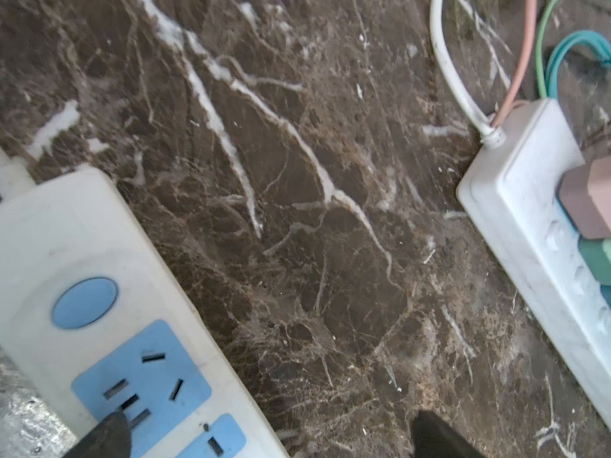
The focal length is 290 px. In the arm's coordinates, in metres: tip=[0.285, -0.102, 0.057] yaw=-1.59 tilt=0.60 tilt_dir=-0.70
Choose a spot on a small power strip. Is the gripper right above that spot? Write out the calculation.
Small power strip: pixel (52, 264)
Where the gripper would land: (247, 396)
Offset right in the picture ≈ -0.064 m
Offset up in the picture ≈ 0.050 m
Picture right, in the arm's axes = (cos(yaw), sin(yaw)) = (cos(-1.59), sin(-1.59)) = (-0.019, -1.000)
Picture up, in the arm's axes = (-sin(yaw), cos(yaw)) = (1.000, -0.019)
Move = offset right * picture right + offset up * picture up = -0.064 * (-0.019, -1.000) + 0.050 * (1.000, -0.019) = (0.051, 0.063) m
Goal = tip + move = (0.285, -0.102) + (0.051, 0.063) = (0.336, -0.039) m
Length of the move = sqrt(0.051^2 + 0.063^2) = 0.081 m
Lined up (within 0.02 m)? 0.081 >= 0.02, so no
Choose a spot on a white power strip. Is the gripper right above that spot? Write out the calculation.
White power strip: pixel (511, 179)
Where the gripper would land: (247, 396)
Offset right in the picture ≈ 0.157 m
Offset up in the picture ≈ 0.093 m
Picture right, in the arm's axes = (cos(yaw), sin(yaw)) = (cos(-1.59), sin(-1.59)) = (-0.019, -1.000)
Picture up, in the arm's axes = (-sin(yaw), cos(yaw)) = (1.000, -0.019)
Move = offset right * picture right + offset up * picture up = 0.157 * (-0.019, -1.000) + 0.093 * (1.000, -0.019) = (0.090, -0.159) m
Goal = tip + move = (0.285, -0.102) + (0.090, -0.159) = (0.375, -0.261) m
Length of the move = sqrt(0.090^2 + (-0.159)^2) = 0.183 m
Lined up (within 0.02 m)? 0.183 >= 0.02, so no
